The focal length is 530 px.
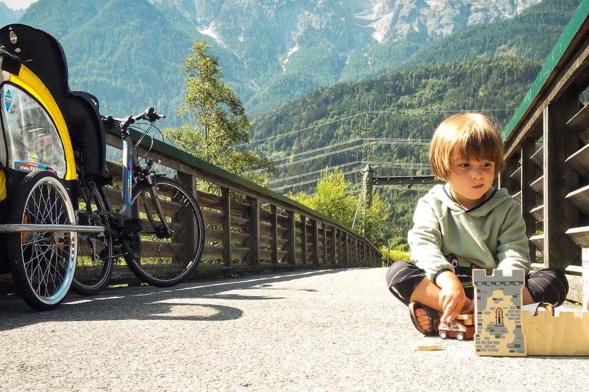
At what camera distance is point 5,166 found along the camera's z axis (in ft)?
7.73

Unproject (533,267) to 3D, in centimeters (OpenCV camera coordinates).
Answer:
(175, 53, 376)

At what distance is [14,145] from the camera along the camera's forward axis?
2.48 m

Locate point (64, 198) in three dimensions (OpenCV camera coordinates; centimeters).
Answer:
(-118, 1, 280)

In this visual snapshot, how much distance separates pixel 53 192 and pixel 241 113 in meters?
24.9

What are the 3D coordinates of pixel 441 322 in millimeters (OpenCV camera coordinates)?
(499, 429, 1753)

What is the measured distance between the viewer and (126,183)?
370 centimetres

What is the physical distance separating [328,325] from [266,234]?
5.52 metres

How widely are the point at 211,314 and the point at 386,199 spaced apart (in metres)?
57.5

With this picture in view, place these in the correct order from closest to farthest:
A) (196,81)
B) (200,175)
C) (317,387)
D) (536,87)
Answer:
1. (317,387)
2. (536,87)
3. (200,175)
4. (196,81)

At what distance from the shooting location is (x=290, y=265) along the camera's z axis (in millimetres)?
8526

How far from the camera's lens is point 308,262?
10397 mm

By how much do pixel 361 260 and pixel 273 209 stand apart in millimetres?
13751

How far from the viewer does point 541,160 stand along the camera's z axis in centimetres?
359

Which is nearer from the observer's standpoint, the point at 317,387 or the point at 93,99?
the point at 317,387

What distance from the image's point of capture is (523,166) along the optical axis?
4.08m

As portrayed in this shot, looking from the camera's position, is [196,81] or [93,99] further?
[196,81]

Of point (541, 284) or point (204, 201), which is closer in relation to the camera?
point (541, 284)

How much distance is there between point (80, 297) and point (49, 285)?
453 mm

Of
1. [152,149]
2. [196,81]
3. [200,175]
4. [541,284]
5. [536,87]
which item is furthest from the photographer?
[196,81]

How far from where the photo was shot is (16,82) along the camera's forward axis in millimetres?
2554

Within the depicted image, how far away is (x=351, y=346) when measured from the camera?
165 centimetres
